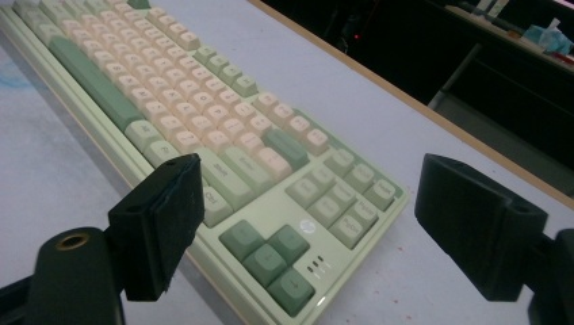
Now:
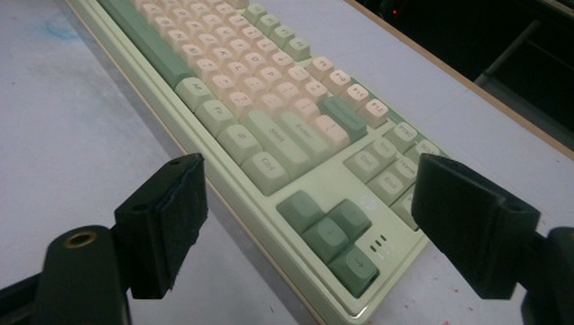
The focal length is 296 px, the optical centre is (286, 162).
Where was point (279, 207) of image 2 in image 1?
[221, 238]
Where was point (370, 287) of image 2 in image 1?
[306, 306]
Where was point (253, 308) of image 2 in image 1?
out of view
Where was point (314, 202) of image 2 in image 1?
[255, 230]
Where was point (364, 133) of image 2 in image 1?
[306, 161]
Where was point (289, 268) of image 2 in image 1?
[231, 295]
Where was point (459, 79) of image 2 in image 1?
[407, 100]
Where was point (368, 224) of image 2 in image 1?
[306, 246]
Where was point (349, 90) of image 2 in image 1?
[292, 121]
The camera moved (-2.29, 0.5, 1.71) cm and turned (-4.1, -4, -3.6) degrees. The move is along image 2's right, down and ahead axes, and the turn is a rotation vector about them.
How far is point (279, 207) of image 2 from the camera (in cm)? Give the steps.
Match in image 1: (221, 238)
Lens distortion: small
Without the rotation = (221, 238) rotated by (4.1, 4, 3.6) degrees = (239, 212)
Parallax in x = 239 - 279 = -40 px
Pixels from centre = 239 - 286 = -47 px
Depth = (focal length * move right - pixels from centre * move ahead) / parallax = (296 * (-2.29) - (-47) * 1.71) / (-40) = (-677.84 - (-80.37)) / (-40) = -597.47 / (-40) = 14.9 cm
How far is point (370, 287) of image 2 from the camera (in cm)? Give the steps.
Match in image 1: (306, 306)
Lens distortion: small
Without the rotation = (306, 306) rotated by (4.1, 4, 3.6) degrees = (318, 283)
Parallax in x = 318 - 370 = -52 px
Pixels from centre = 318 - 286 = 32 px
Depth = (focal length * move right - pixels from centre * move ahead) / parallax = (296 * (-2.29) - 32 * 1.71) / (-52) = (-677.84 - 54.72) / (-52) = -732.56 / (-52) = 14.1 cm
